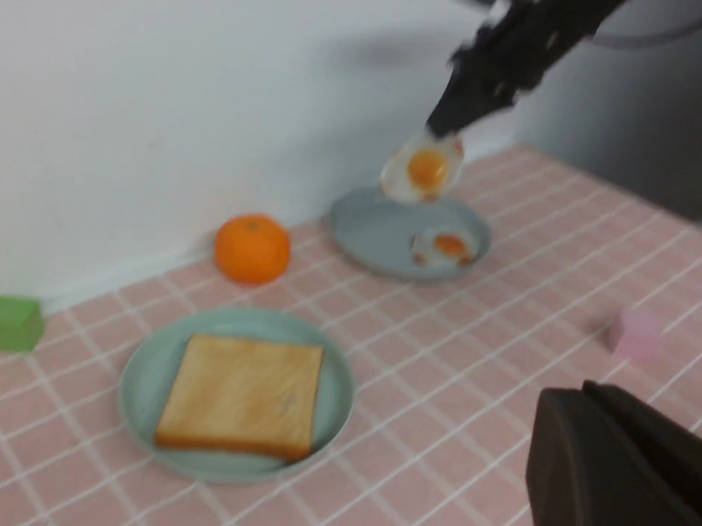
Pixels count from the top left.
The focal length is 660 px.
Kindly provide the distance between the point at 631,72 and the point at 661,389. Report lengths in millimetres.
697 millimetres
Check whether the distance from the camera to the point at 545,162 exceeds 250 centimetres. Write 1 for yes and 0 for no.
0
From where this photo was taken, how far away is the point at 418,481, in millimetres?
514 millimetres
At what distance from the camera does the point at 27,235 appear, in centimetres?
56.4 centimetres
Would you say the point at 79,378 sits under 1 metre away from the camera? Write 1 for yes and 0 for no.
1
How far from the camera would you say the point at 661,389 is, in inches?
24.8 inches
